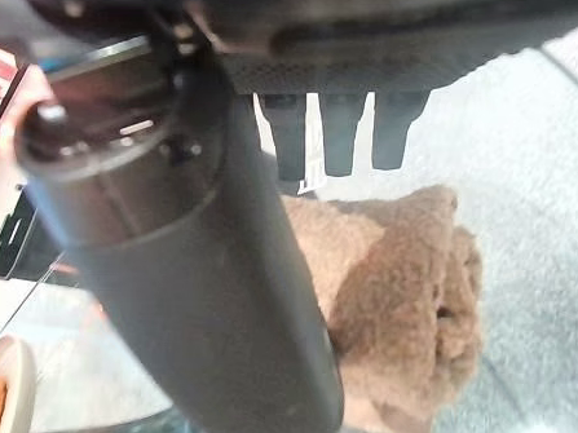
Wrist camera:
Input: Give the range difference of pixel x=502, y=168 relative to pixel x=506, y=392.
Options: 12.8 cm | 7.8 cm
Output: 7.8 cm
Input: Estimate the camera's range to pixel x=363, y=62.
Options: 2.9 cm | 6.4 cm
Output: 6.4 cm
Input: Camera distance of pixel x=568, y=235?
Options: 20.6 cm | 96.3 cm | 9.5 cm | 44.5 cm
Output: 44.5 cm
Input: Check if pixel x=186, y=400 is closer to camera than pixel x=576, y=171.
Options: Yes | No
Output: Yes
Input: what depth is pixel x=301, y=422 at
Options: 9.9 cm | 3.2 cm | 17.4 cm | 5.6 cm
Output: 9.9 cm
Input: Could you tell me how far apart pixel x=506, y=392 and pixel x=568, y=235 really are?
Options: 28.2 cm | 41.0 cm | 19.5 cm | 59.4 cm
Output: 19.5 cm
